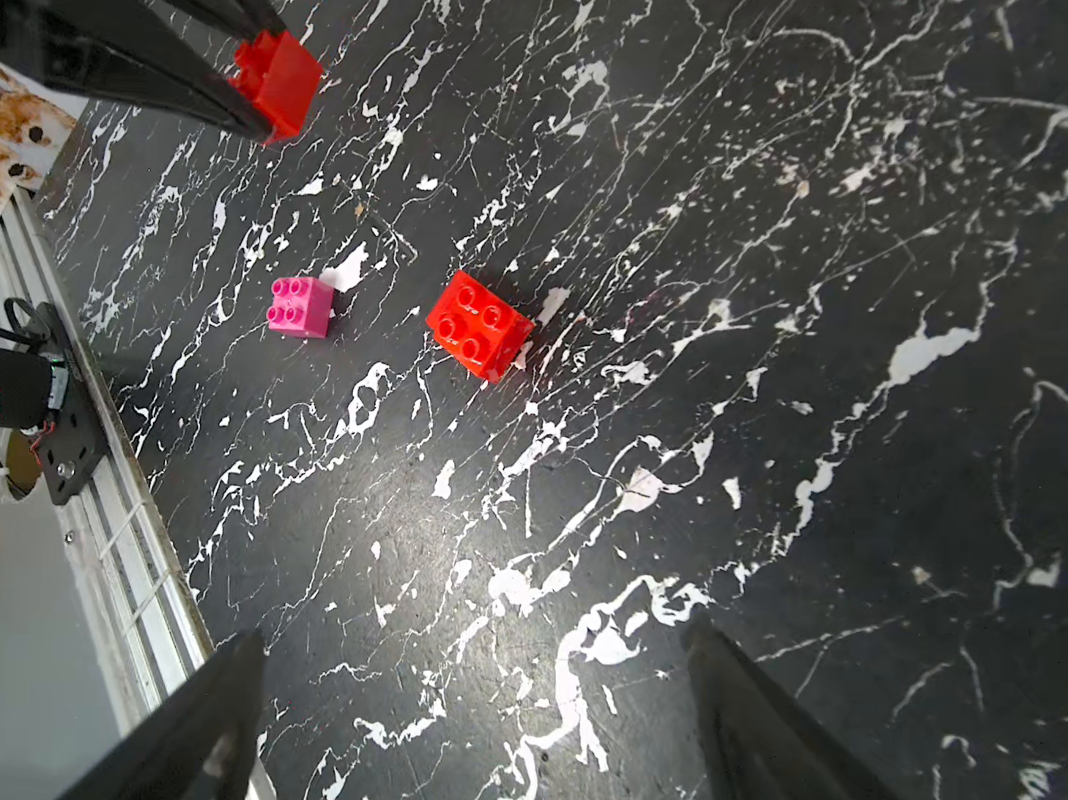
<question>Would you say the pink brick at (x=300, y=312) is narrower than 8 cm?
[A] No
[B] Yes</question>
<answer>B</answer>
<question>Where is the pink brick at (x=300, y=312) relative to the red lego at (x=480, y=330) in the image, left or right?
[A] right
[B] left</question>
<answer>B</answer>
